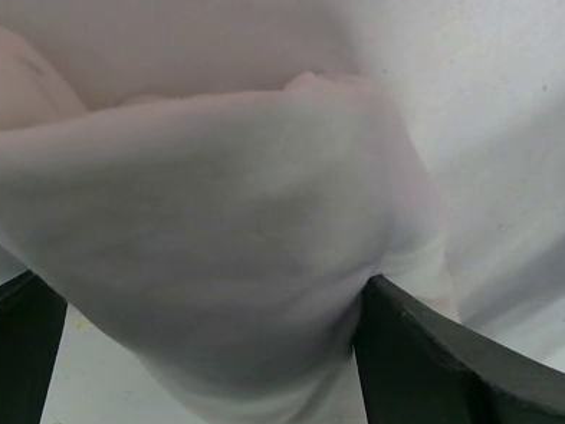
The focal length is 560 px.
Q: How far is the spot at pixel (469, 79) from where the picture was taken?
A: Estimated at 7.0 inches.
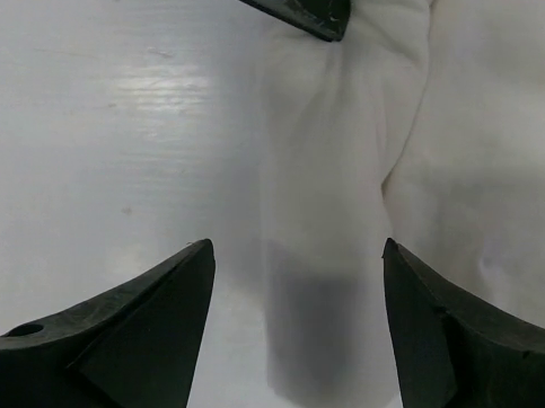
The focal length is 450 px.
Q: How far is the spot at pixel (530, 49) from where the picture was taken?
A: Estimated at 7.2 inches.
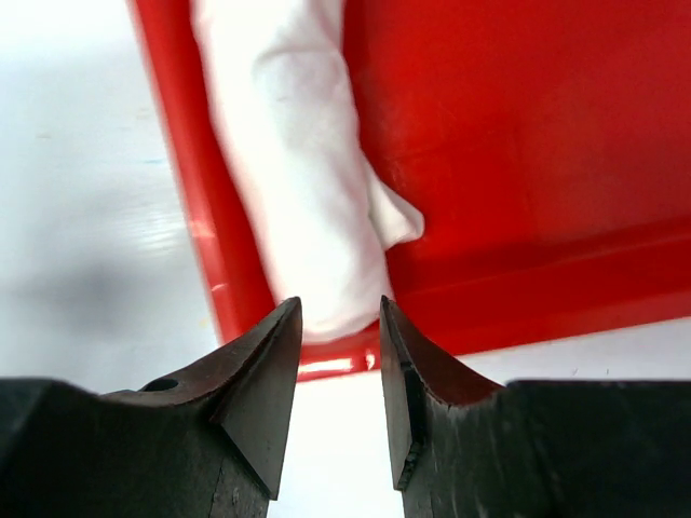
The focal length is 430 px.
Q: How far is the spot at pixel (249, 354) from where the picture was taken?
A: Estimated at 3.7 inches.
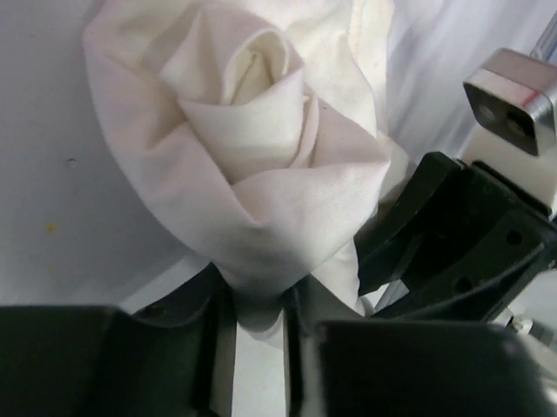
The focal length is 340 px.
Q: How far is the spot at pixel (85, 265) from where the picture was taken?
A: Estimated at 4.7 inches.
